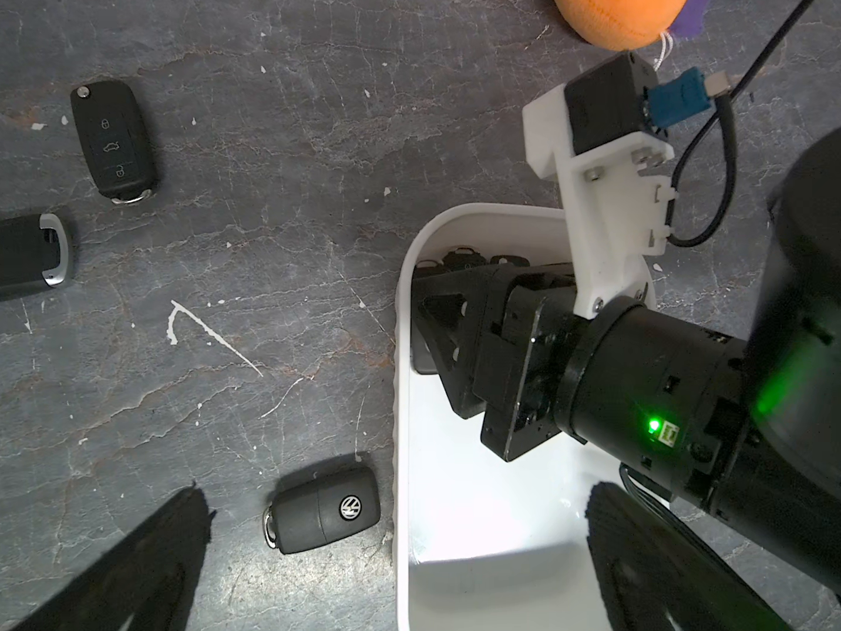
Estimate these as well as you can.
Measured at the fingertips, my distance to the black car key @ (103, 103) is 26.9 cm.
